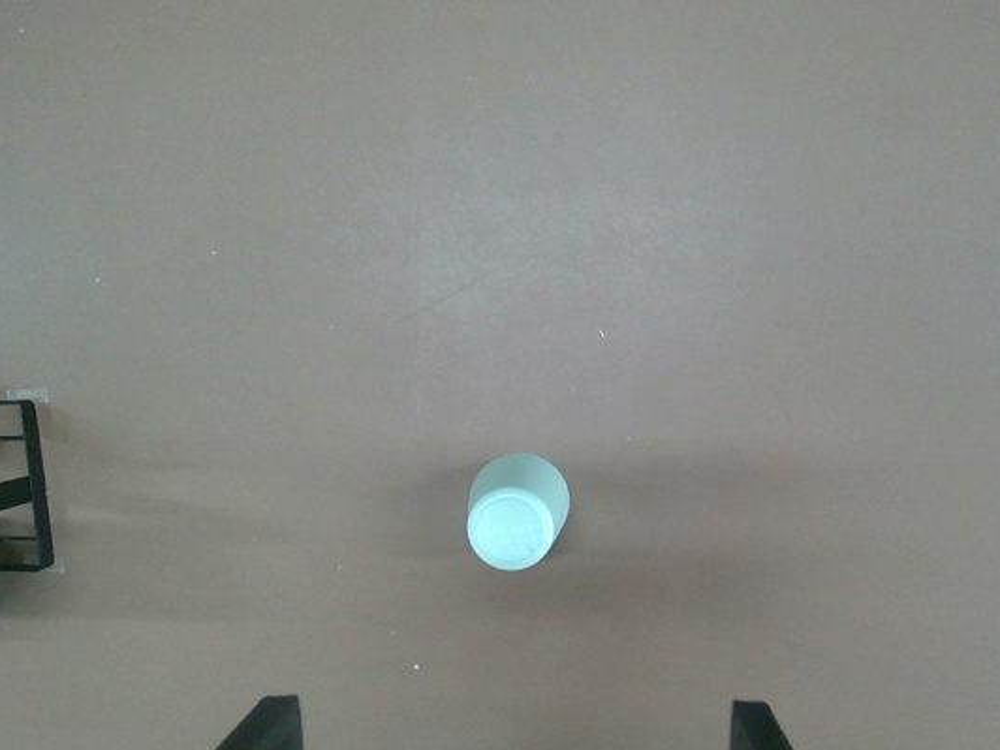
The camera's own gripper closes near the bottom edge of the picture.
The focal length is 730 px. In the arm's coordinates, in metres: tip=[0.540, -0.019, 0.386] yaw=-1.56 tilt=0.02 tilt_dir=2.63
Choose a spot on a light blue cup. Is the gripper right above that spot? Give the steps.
Light blue cup: at (519, 499)
Going straight down, the gripper lands at: (559, 463)
Gap right in the picture ~ -0.023 m
Gap up in the picture ~ -0.010 m
Picture right, in the arm's axes = (cos(yaw), sin(yaw)) = (cos(-1.56), sin(-1.56)) = (0.011, -1.000)
Picture up, in the arm's axes = (-sin(yaw), cos(yaw)) = (1.000, 0.011)
Move = gap right * picture right + gap up * picture up = -0.023 * (0.011, -1.000) + (-0.010) * (1.000, 0.011) = (-0.010, 0.023) m
New position = tip + move = (0.540, -0.019) + (-0.010, 0.023) = (0.530, 0.004) m
Distance to move = sqrt((-0.010)**2 + 0.023**2) = 0.025 m
Lined up (within 0.02 m)? 0.025 >= 0.02, so no
